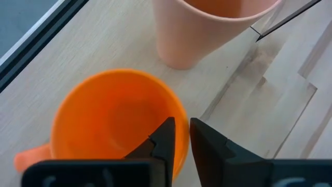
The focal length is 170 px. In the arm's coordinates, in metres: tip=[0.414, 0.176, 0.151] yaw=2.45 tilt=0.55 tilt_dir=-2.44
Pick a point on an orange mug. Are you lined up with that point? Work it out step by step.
Orange mug: at (112, 122)
Going straight down, the gripper lands at: (183, 124)
Gap right in the picture: about -0.055 m
Gap up in the picture: about 0.004 m
Picture right, in the arm's axes = (cos(yaw), sin(yaw)) = (cos(2.45), sin(2.45)) = (-0.770, 0.638)
Picture up, in the arm's axes = (-sin(yaw), cos(yaw)) = (-0.638, -0.770)
Move = gap right * picture right + gap up * picture up = -0.055 * (-0.770, 0.638) + 0.004 * (-0.638, -0.770) = (0.040, -0.038) m
Goal = tip + move = (0.414, 0.176) + (0.040, -0.038) = (0.454, 0.138) m
Length of the move = sqrt(0.040^2 + (-0.038)^2) = 0.055 m
Lined up (within 0.02 m)? 0.055 >= 0.02, so no
